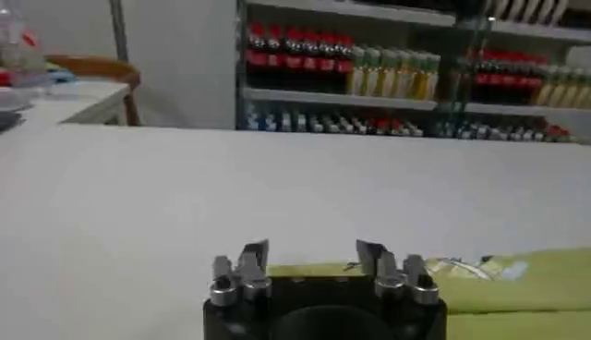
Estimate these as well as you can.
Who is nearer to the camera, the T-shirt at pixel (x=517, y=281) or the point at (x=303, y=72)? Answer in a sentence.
Depth-wise, of the T-shirt at pixel (x=517, y=281) and the point at (x=303, y=72), the nearer is the T-shirt at pixel (x=517, y=281).
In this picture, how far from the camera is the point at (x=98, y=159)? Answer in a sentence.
Relative to the camera, the point at (x=98, y=159) sits at a depth of 44.1 centimeters.
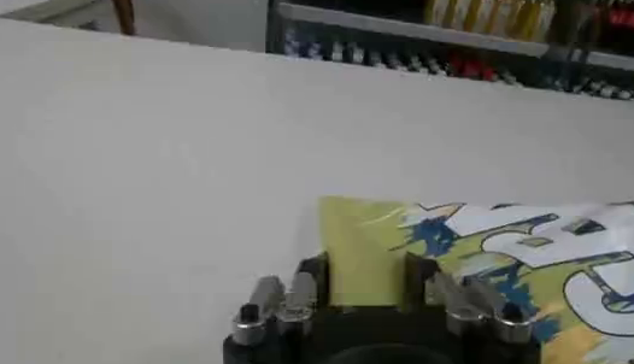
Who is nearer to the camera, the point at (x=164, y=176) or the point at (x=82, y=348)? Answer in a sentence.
Depth-wise, of the point at (x=164, y=176) and the point at (x=82, y=348), the nearer is the point at (x=82, y=348).
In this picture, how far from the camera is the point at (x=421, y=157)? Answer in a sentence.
Relative to the camera, the point at (x=421, y=157) sits at a depth of 36.2 centimeters.
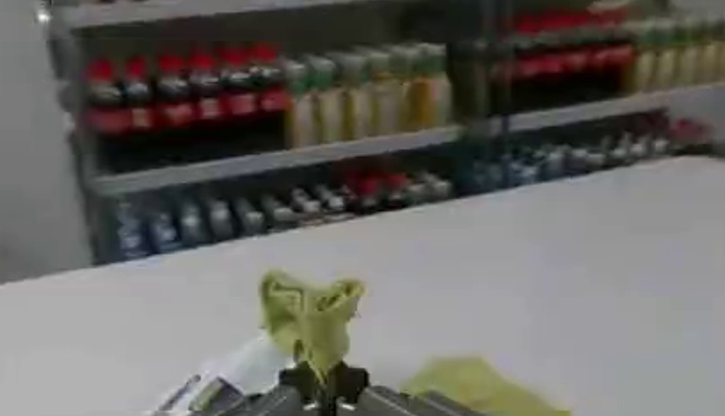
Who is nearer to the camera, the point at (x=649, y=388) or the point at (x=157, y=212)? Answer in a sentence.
Depth-wise, of the point at (x=649, y=388) and the point at (x=157, y=212), the nearer is the point at (x=649, y=388).
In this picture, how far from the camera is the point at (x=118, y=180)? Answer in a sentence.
Relative to the camera, the point at (x=118, y=180) sits at a depth of 123.7 centimeters.
